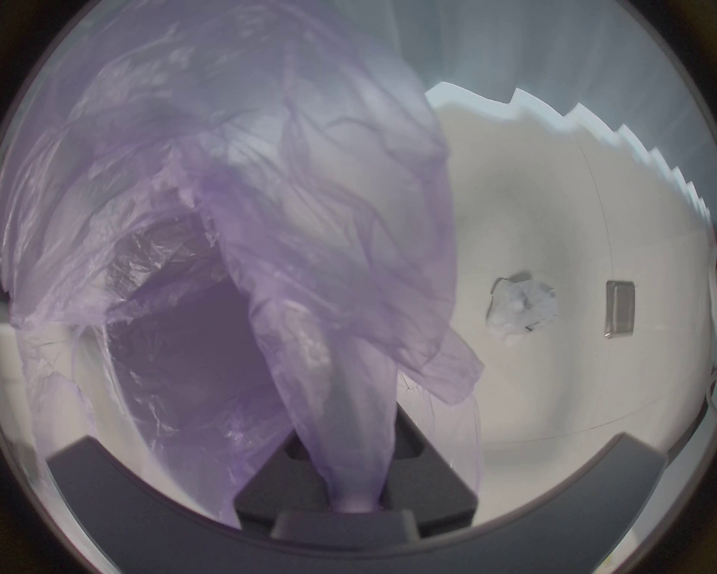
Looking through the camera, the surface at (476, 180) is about 31 cm away.
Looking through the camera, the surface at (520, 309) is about 24 cm away.
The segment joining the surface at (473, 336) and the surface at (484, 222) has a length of 21 cm.
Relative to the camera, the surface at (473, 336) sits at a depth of 31 cm.
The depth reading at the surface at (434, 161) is 32 cm.
